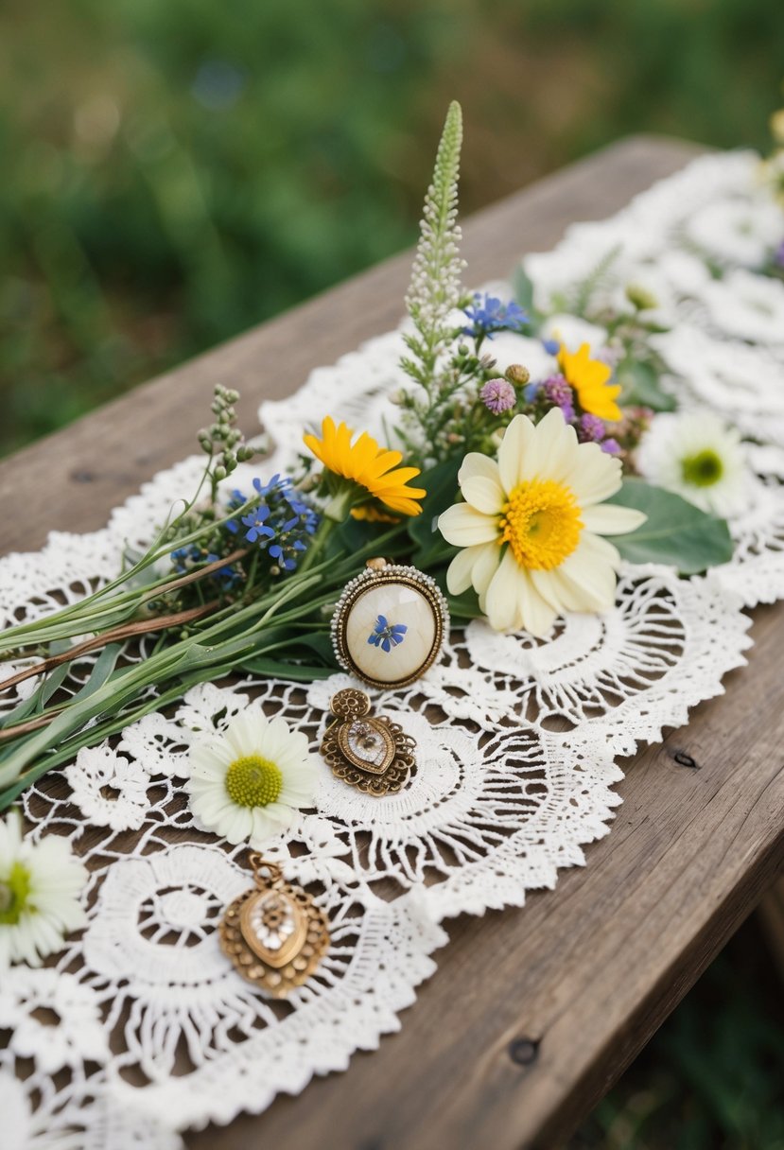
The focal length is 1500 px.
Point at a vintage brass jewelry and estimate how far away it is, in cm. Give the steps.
Pixel: (273, 932)
Edge pixels: (259, 855), (286, 996)
Apparent size = √((286 − 259)² + (996 − 855)²) = 144 px
Real size ≈ 3.6 cm
Distance = focal length × real size ÷ apparent size = 1500 × 3.6 ÷ 144 = 37.5 cm
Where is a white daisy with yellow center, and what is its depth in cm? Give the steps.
Pixel: (537, 526)
Edge pixels: (516, 629), (558, 410)
Apparent size = √((558 − 516)² + (629 − 410)²) = 223 px
Real size ≈ 6.4 cm
Distance = focal length × real size ÷ apparent size = 1500 × 6.4 ÷ 223 = 43.0 cm
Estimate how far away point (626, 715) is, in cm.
42.8
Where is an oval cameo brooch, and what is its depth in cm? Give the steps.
Pixel: (390, 624)
Edge pixels: (371, 686), (409, 567)
Apparent size = √((409 − 371)² + (686 − 567)²) = 125 px
Real size ≈ 3.5 cm
Distance = focal length × real size ÷ apparent size = 1500 × 3.5 ÷ 125 = 42.0 cm
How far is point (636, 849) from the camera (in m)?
0.40
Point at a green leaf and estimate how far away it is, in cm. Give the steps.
Pixel: (671, 531)
Edge pixels: (608, 500), (729, 559)
Apparent size = √((729 − 608)² + (559 − 500)²) = 135 px
Real size ≈ 4.2 cm
Distance = focal length × real size ÷ apparent size = 1500 × 4.2 ÷ 135 = 46.7 cm
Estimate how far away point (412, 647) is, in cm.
42.3
